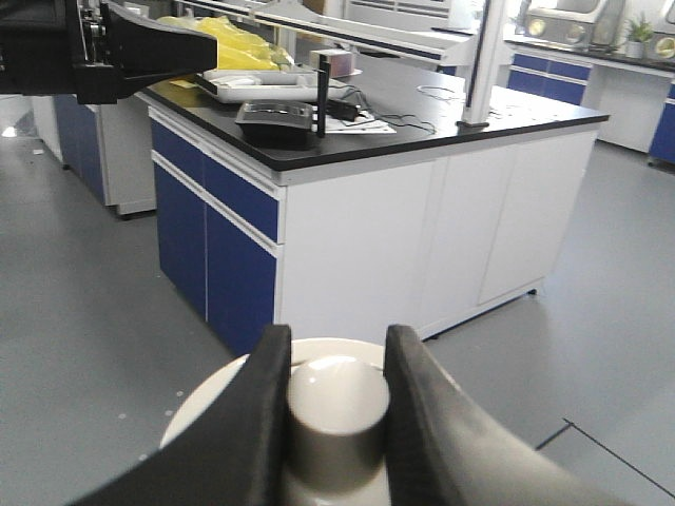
> Find out if pixel 216,94 is farther than 0.9 m from the camera
a. Yes b. No
a
> From the camera's point of view, is pixel 95,193 or pixel 647,247 farther away?
a. pixel 95,193 b. pixel 647,247
b
> Estimate the distance that separates pixel 173,144 and pixel 95,193.
a. 0.54 m b. 1.09 m
b
> How far apart are pixel 320,256 and pixel 647,247 in real space, point to point?
a. 2.47 m b. 1.38 m c. 4.42 m
a
> Please compute the straight-line distance between pixel 230,149 and pixel 246,256.
a. 0.57 m b. 0.29 m
b
> What's the depth of pixel 173,144 in this frame?
a. 0.87 m b. 1.61 m c. 5.41 m d. 2.95 m
b
> Camera distance of pixel 320,256?
a. 1.33 m b. 2.10 m
a
> What's the depth to pixel 230,149?
a. 1.30 m b. 2.12 m
a
